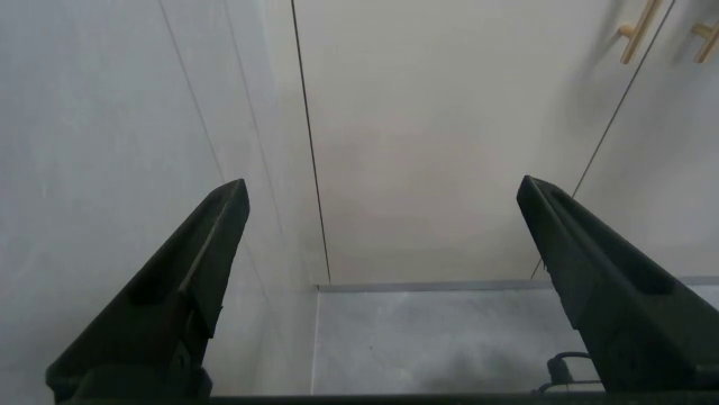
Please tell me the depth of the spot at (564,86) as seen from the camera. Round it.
Around 51 centimetres
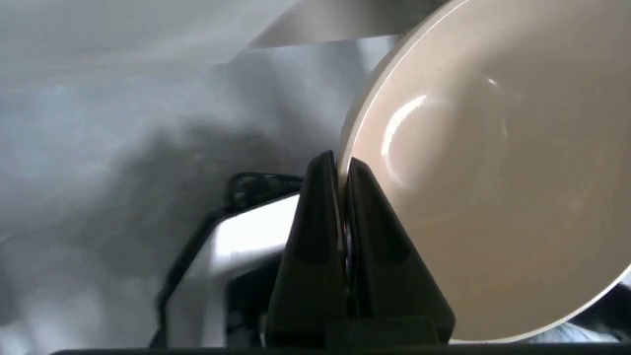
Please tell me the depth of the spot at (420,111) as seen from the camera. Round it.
Around 15 centimetres
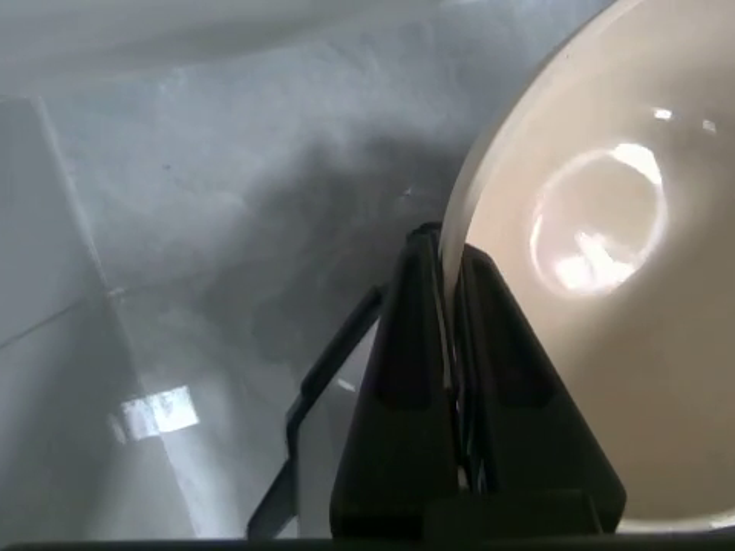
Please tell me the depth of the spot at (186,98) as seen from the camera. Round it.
Around 58 centimetres
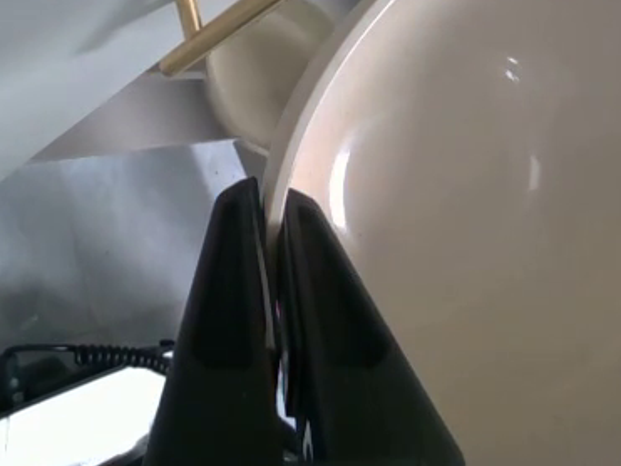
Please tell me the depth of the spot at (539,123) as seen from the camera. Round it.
Around 18 centimetres
